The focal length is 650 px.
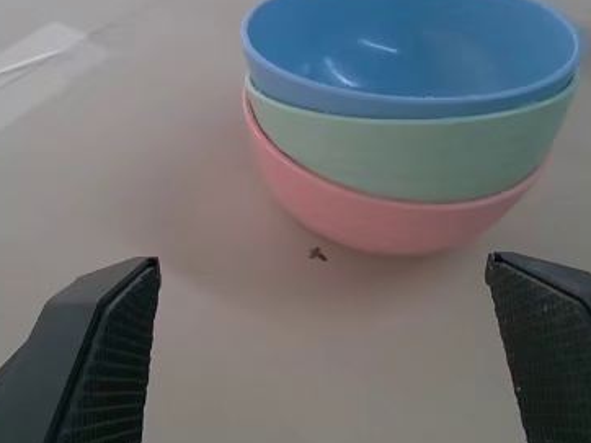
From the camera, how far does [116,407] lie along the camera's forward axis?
2.98 inches

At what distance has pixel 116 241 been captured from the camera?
278 millimetres

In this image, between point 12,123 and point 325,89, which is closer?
point 325,89

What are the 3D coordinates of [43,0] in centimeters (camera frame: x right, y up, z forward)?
(-17.5, 15.3, 43.5)

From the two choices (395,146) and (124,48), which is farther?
(124,48)

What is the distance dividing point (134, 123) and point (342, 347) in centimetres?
17.3

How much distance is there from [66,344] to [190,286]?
0.194 metres

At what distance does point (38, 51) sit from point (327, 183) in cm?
24.3

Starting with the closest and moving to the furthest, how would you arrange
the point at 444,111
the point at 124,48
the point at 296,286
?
the point at 444,111 < the point at 296,286 < the point at 124,48

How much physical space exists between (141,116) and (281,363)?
0.563ft

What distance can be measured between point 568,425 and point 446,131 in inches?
5.75

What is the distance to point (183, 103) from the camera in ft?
1.173

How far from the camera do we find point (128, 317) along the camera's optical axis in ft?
0.275

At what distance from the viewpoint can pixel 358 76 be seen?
32.0 cm

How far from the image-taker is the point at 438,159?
0.220 metres

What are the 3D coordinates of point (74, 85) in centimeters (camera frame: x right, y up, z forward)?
(-12.7, 7.8, 36.4)

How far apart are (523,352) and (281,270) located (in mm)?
185

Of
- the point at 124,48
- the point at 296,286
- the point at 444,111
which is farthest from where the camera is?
the point at 124,48

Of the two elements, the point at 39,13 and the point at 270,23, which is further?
the point at 39,13

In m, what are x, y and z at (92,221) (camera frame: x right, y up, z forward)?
(-0.092, 0.000, 0.287)

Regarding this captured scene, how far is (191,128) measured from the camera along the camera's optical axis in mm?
341

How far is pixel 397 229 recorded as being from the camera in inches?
9.49

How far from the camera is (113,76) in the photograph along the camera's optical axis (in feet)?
1.225
